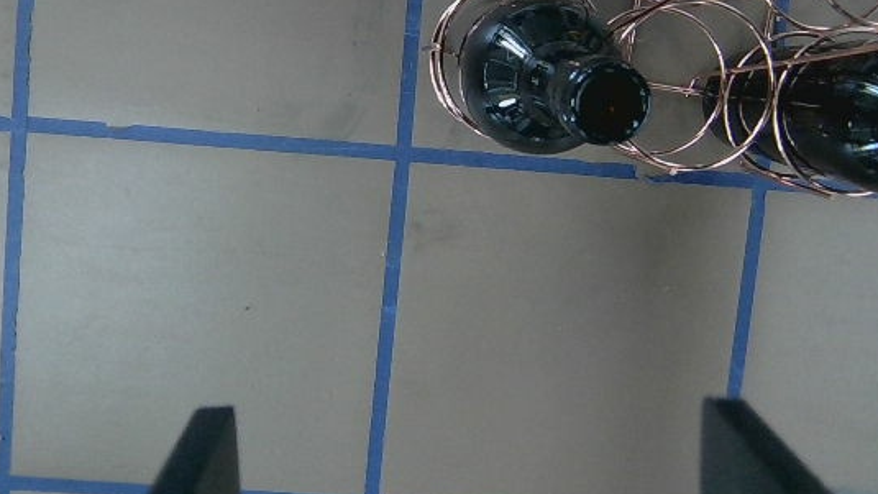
shift to point the fingers at the bottle near (552, 104):
Right: 0.04 m; up: 0.06 m.
fingers to the bottle near (552, 104) forward along the gripper's axis:
0.11 m.
